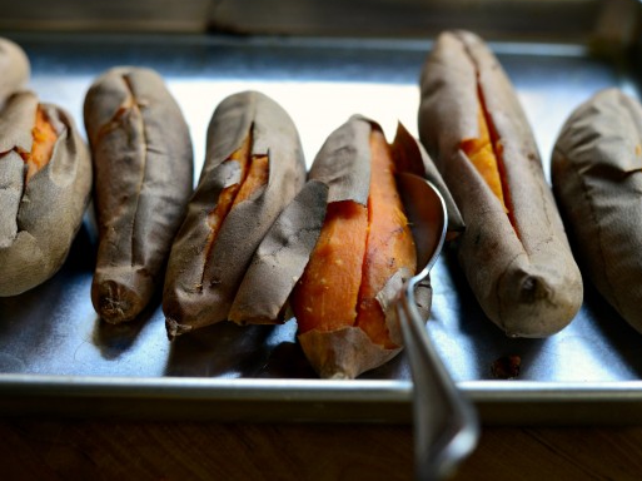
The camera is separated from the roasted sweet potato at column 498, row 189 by 63.3cm.
